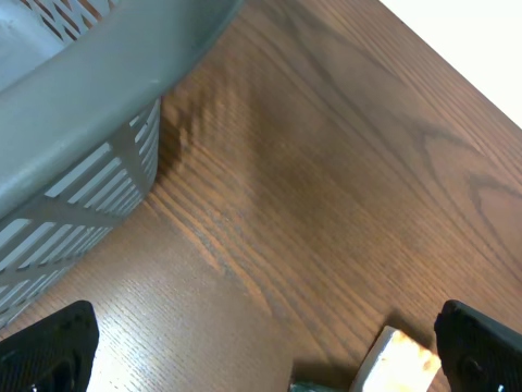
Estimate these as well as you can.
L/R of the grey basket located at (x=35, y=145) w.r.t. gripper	left
